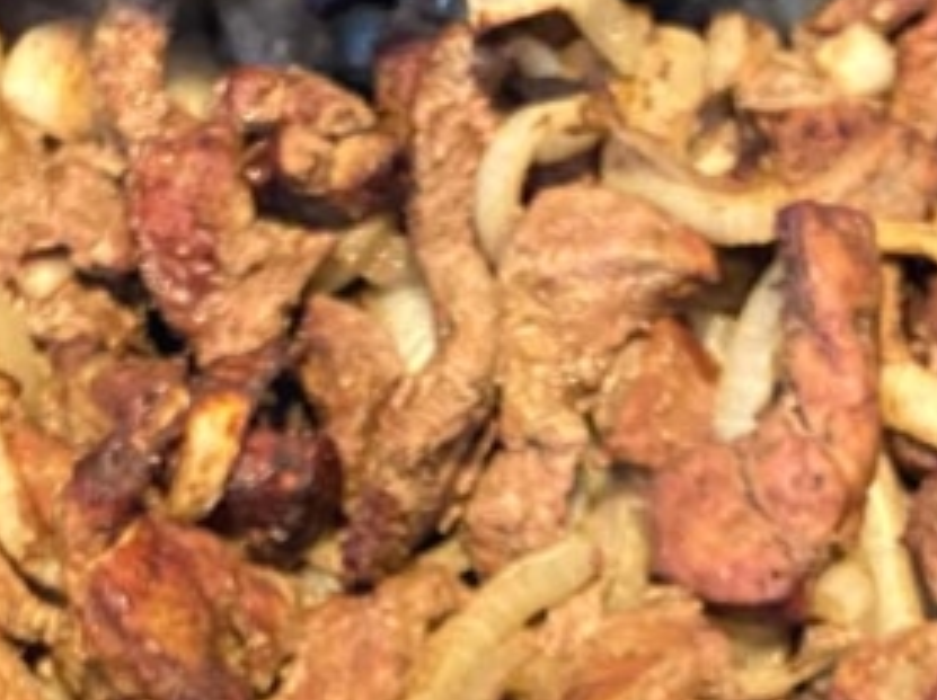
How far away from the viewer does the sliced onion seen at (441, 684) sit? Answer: Approx. 13.3 in
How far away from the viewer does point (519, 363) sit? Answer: Approx. 13.9 in
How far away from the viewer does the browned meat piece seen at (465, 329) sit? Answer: Approx. 14.0 in
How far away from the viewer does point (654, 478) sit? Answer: Approx. 13.7 in
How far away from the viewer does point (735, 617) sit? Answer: Approx. 13.5 in
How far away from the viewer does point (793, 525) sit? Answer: Approx. 13.3 in
